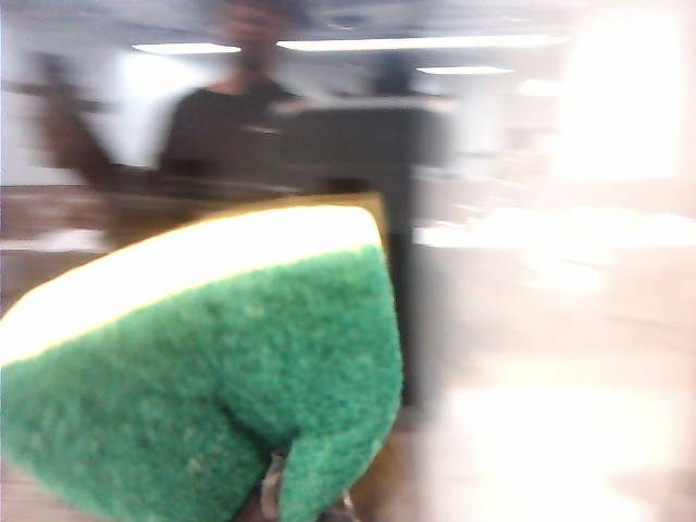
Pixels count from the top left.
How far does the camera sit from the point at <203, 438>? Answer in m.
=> 0.091
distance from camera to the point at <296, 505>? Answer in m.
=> 0.081
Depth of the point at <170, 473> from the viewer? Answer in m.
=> 0.092
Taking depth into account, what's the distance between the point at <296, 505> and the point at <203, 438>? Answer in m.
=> 0.022
